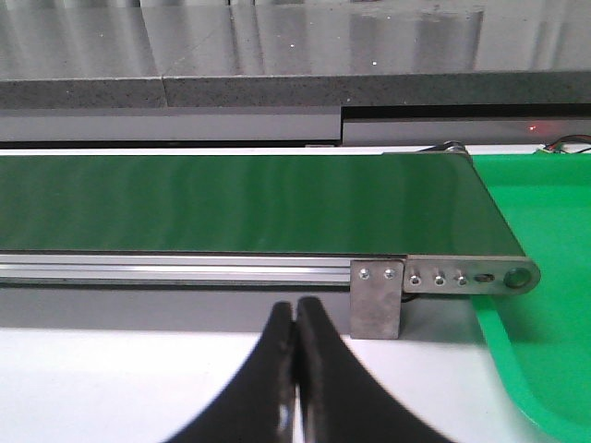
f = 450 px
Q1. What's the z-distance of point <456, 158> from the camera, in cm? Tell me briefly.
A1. Looks like 40.0 cm.

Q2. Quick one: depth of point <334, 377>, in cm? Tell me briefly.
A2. It's about 7.8 cm away.

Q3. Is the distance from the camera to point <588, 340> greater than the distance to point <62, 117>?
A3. no

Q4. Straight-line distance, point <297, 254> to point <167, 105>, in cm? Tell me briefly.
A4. I'd say 36.4 cm.

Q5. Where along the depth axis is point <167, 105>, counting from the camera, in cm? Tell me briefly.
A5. The depth is 57.7 cm.

